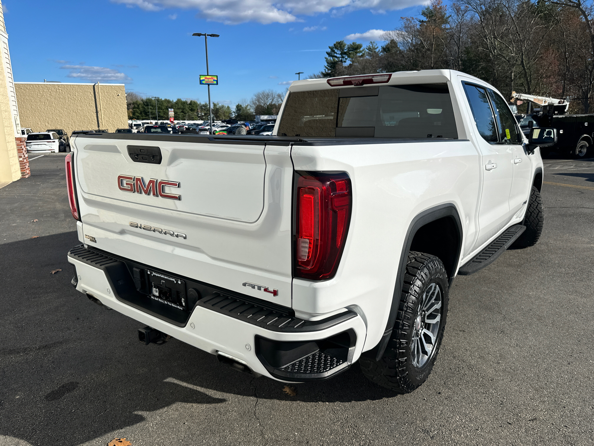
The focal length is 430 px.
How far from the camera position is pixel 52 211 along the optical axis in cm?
898

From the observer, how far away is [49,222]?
7.96 m

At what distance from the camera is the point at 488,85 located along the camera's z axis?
425cm

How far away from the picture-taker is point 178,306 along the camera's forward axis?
256 centimetres

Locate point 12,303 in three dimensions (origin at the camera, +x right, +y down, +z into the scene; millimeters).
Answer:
(-2833, 798, 4332)

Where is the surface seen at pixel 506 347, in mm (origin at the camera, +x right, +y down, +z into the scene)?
(1639, 972, 3393)

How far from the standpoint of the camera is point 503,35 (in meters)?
38.3

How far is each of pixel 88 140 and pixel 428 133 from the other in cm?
269

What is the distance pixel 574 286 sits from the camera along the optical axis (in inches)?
181

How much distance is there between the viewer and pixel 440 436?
244 centimetres

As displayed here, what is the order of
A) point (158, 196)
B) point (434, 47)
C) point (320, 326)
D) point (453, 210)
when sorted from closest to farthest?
point (320, 326)
point (158, 196)
point (453, 210)
point (434, 47)

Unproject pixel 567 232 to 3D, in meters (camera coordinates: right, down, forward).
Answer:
(4.29, 0.14, 6.89)

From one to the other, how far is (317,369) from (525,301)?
3.06m

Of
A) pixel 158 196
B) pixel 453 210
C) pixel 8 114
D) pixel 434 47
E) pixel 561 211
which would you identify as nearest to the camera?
pixel 158 196

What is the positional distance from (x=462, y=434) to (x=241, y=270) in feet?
5.16

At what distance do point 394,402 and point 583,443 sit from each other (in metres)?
1.02

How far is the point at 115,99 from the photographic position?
164 feet

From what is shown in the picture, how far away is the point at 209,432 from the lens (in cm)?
250

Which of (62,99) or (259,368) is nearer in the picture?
(259,368)

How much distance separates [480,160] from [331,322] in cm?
204

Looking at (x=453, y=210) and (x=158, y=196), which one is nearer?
(x=158, y=196)

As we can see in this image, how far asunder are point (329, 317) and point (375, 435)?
0.93 metres
